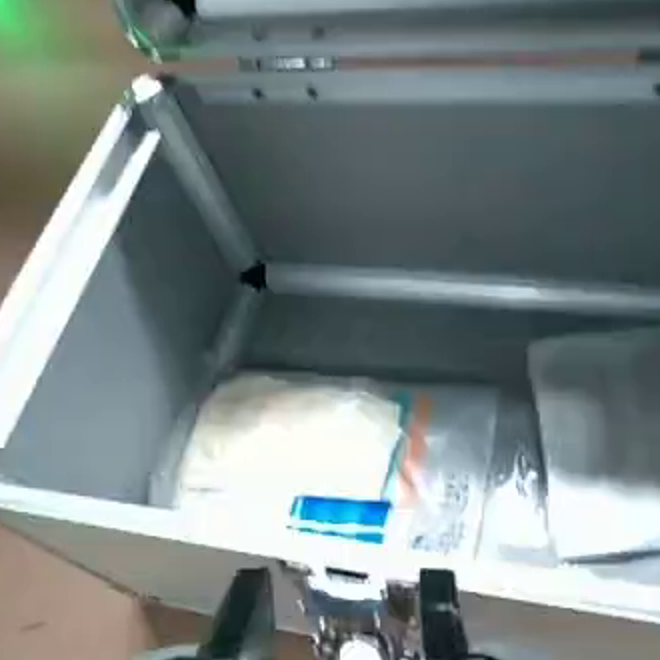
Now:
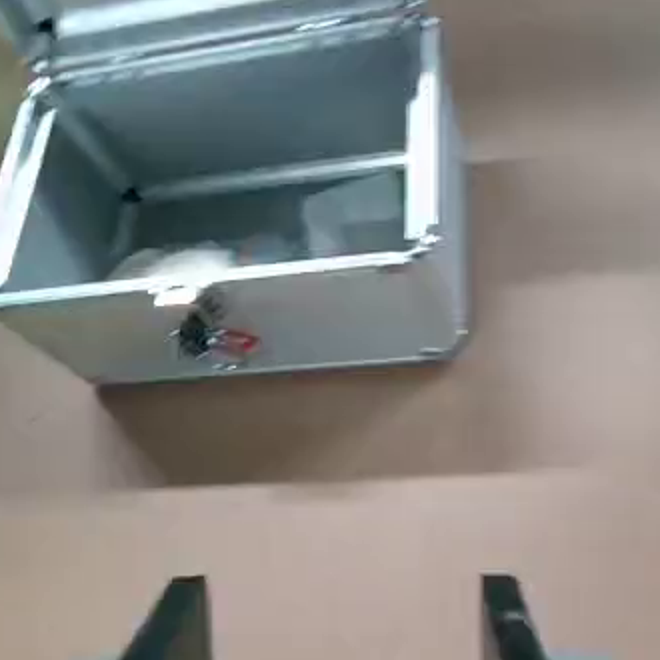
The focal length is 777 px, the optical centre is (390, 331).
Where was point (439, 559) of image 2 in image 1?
out of view
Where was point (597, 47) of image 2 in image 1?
out of view
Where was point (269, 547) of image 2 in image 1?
out of view
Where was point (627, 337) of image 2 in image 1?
out of view
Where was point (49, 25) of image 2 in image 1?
out of view
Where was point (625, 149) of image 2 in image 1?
out of view
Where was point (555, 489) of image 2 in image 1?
out of view
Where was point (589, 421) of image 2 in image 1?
out of view
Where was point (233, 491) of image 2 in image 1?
out of view
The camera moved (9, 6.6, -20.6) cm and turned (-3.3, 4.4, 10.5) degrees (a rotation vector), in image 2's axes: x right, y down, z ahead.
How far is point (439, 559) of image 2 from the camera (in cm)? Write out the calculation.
Same point in image 1: out of view, so can't triangulate
Estimated depth ≈ 40.5 cm
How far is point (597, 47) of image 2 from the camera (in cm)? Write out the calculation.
Same point in image 1: out of view, so can't triangulate
Estimated depth ≈ 53.7 cm
